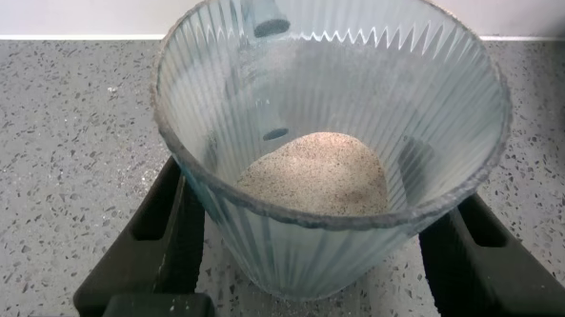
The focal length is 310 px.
Q: From where this photo was taken, how far away is the point at (25, 37)? Tell me briefly.
A: 248 mm.
Q: checking depth order, the point at (143, 182) or the point at (84, 32) nearer the camera? Answer in a sentence.
A: It's the point at (143, 182).
Q: What is the distance between the point at (207, 47) and the point at (282, 46), measured point to point? Tell me briefly.
A: Estimated: 35 mm.
Q: Please determine how far apart the point at (432, 274) and the point at (143, 182) are. Answer in a sentence.
A: The distance is about 151 mm.
Q: The point at (282, 46) is further than the point at (544, 303) by how much? Tell me briefly.
A: 63 mm, approximately.
Q: How far back from the lens is the point at (432, 274)? Tell me briefly.
A: Somewhere near 94 mm.
Q: How much distance separates the camera from the point at (207, 47)? Answer in a sentence.
A: That's 104 mm.
Q: Using depth, how far is the point at (84, 32) from the point at (544, 303)? Tell me briefly.
A: About 313 mm, straight-line.
